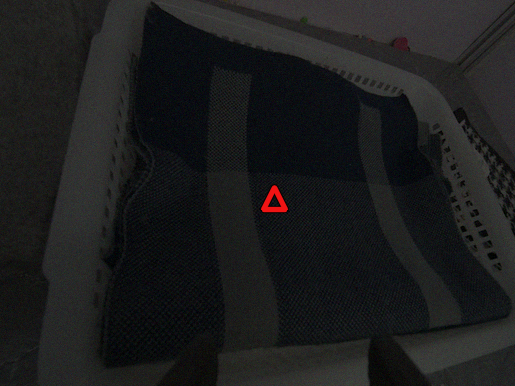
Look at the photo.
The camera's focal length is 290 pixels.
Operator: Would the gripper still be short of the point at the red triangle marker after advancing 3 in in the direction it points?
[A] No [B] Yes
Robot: B
